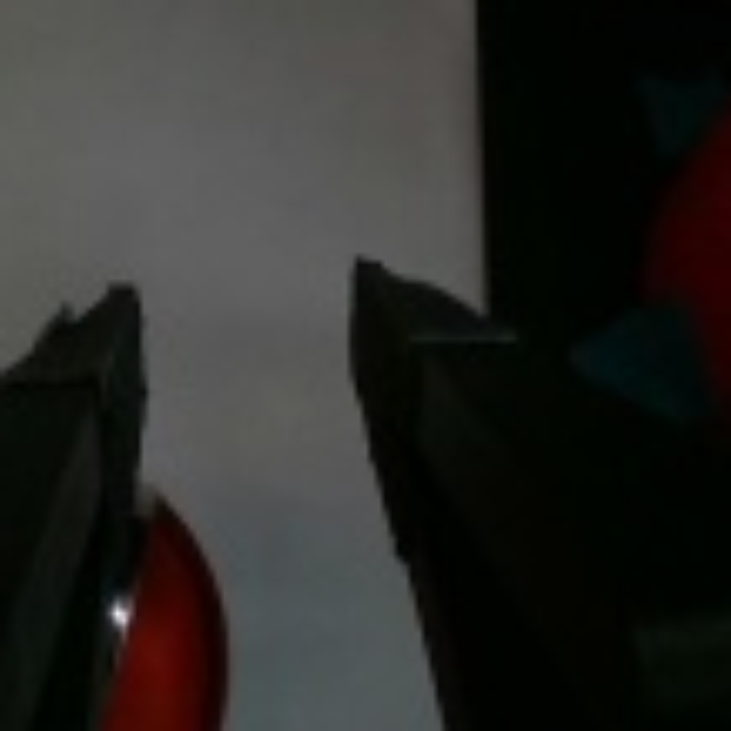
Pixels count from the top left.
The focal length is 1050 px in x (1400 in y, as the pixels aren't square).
Please give distance of the spot at pixel x=244, y=727 from the spot at pixel x=50, y=57. Measure in inches. Digits only. 5
How far off is the spot at pixel x=50, y=57 from whoever took this picture? Measure in inches. Digits only. 10
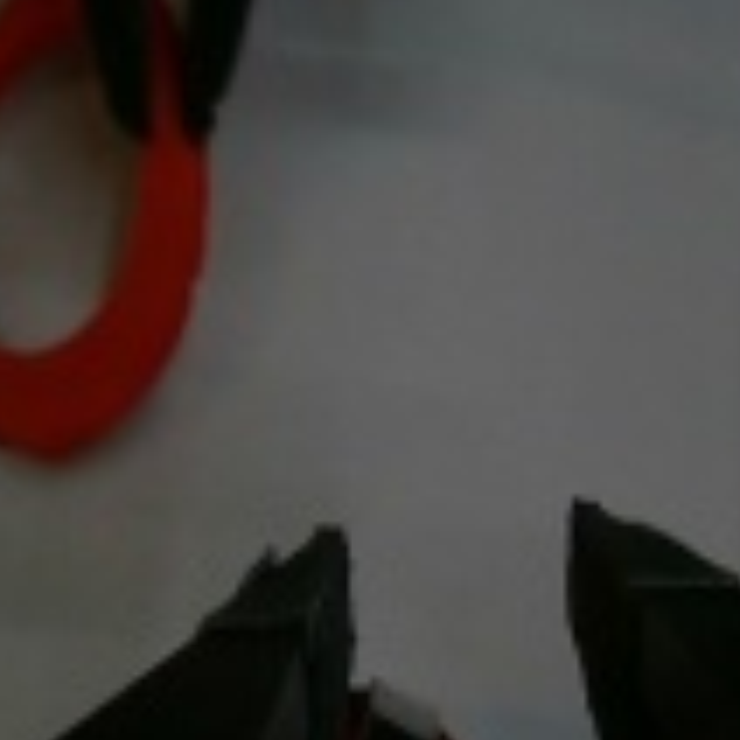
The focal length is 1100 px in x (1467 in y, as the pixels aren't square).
Please give distance of the spot at pixel x=164, y=513 from the spot at pixel x=324, y=289. Measure in inches. Digits only. 2
How far off is the spot at pixel x=436, y=205 from whoever took this picture? Measure in inches. Digits only. 10
